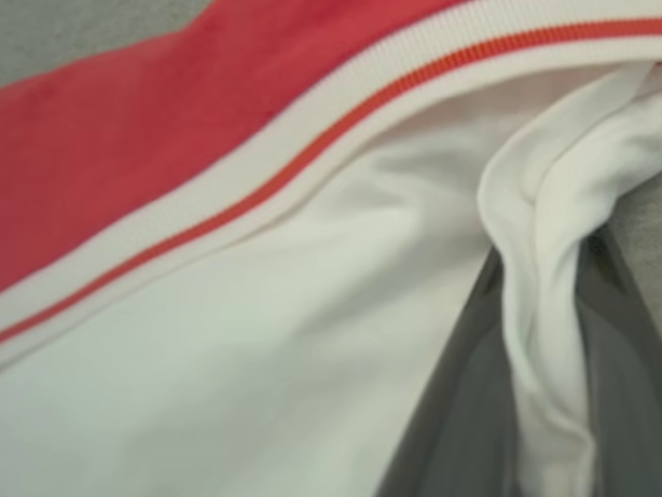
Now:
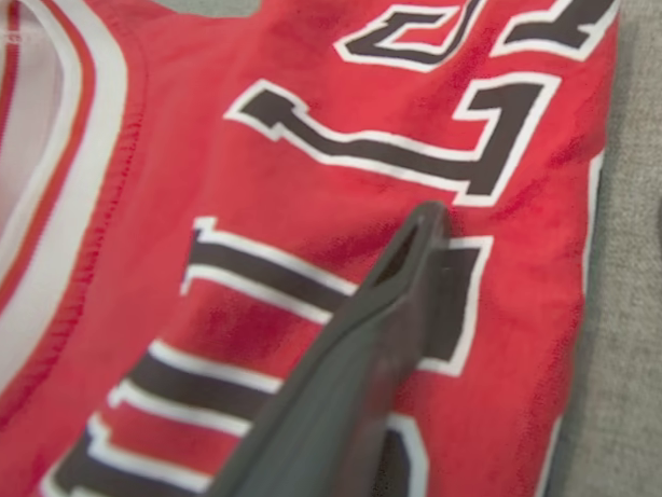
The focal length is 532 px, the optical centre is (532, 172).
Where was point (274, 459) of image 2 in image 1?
on the gripper
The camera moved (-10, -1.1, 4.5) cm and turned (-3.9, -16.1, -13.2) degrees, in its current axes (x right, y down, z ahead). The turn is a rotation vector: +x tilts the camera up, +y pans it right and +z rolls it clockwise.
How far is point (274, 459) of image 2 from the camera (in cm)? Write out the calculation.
Match in image 1: it moves with the camera, so can't triangulate
Estimated depth ≈ 5.8 cm
